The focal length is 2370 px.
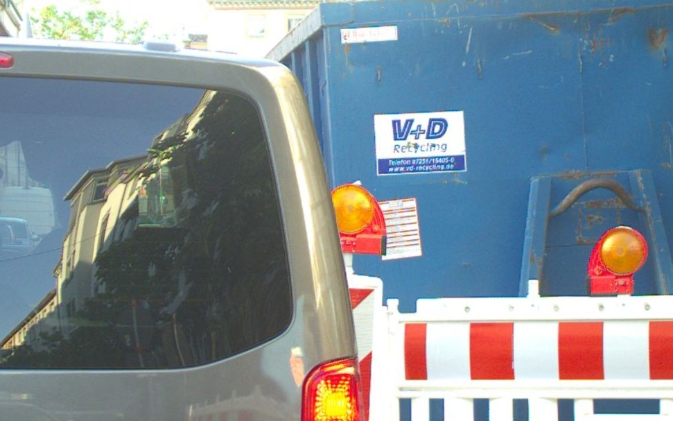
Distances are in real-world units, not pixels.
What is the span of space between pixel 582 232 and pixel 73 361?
7266 millimetres

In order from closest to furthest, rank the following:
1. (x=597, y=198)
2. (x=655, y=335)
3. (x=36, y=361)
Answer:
(x=36, y=361) → (x=655, y=335) → (x=597, y=198)

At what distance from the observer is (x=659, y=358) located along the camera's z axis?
10137 millimetres

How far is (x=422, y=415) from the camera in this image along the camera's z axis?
38.8 feet

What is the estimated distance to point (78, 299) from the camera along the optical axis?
479 cm

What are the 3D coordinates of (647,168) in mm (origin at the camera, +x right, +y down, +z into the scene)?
(1539, -205, 11829)

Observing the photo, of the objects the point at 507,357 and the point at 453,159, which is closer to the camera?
the point at 507,357

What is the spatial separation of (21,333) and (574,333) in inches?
229

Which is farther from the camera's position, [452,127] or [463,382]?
[452,127]

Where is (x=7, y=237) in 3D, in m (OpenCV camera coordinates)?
(-0.66, 0.05, 4.76)

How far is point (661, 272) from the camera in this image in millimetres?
11836

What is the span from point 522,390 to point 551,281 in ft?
3.69

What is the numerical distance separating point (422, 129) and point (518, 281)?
2.90 feet

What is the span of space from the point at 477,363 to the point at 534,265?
4.85ft

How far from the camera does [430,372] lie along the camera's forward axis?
10.3 metres

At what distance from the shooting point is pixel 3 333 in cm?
473

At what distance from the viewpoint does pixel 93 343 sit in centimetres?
472

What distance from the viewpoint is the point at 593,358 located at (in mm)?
10240

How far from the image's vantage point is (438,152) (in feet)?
38.6

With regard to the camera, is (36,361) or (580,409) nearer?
(36,361)

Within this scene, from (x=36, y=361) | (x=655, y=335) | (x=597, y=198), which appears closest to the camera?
(x=36, y=361)

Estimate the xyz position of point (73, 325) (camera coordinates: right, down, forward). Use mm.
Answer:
(-524, 228, 4727)

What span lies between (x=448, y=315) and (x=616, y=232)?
2.00 m
